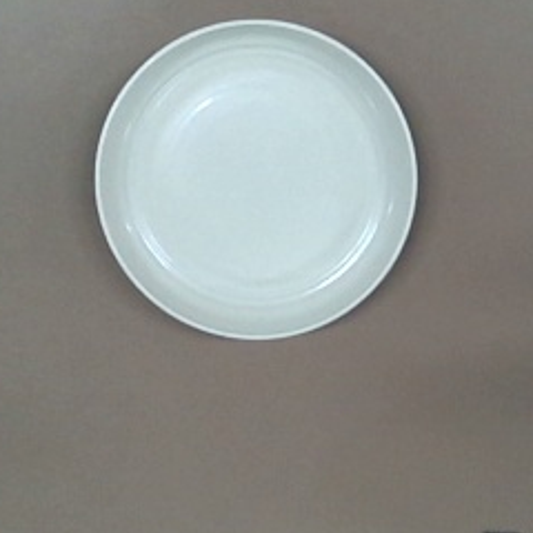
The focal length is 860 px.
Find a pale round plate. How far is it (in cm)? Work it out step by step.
Location: (254, 167)
Edge pixels: (96, 179), (416, 179)
Size in the image = 416 − 96 = 320 px
True size ≈ 19.9 cm
Distance from the camera = focal length × true size / size in the image = 860 × 19.9 / 320 = 53.5 cm
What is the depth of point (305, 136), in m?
0.547
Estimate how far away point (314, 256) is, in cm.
56.0
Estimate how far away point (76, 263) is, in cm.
56.7
